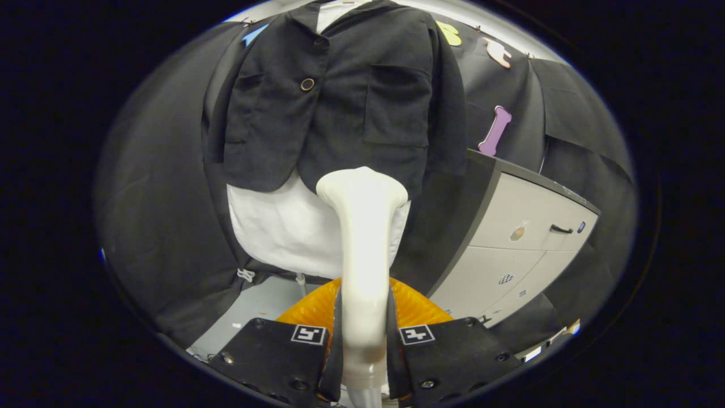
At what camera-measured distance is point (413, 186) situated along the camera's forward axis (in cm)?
25.5

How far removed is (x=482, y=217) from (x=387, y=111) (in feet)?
0.73

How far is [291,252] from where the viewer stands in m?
0.29

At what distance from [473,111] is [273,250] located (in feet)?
2.94

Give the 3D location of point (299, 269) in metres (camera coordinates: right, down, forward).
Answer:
(-0.121, 0.129, 0.293)

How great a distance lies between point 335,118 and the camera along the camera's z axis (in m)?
0.22

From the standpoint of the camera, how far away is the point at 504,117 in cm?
58.6

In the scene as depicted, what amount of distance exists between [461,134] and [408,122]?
86 mm

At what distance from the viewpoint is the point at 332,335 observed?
0.06 m

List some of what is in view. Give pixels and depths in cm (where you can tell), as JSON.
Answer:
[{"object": "dark jacket", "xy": [345, 96], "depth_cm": 20.7}, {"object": "pale cabinet", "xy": [527, 238]}, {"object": "garment steamer", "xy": [362, 249], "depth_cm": 12.4}, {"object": "white garment", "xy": [277, 226], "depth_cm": 26.7}]

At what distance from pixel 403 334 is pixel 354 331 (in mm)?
39

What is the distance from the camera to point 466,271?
0.963 ft

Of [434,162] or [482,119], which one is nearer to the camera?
[434,162]

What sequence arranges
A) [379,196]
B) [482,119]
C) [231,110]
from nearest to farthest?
[379,196], [231,110], [482,119]

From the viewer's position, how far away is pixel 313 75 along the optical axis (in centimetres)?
19.1

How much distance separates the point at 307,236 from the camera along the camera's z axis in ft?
0.88

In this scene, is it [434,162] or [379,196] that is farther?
[434,162]

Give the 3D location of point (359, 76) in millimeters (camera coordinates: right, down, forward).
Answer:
(-12, -211, 193)
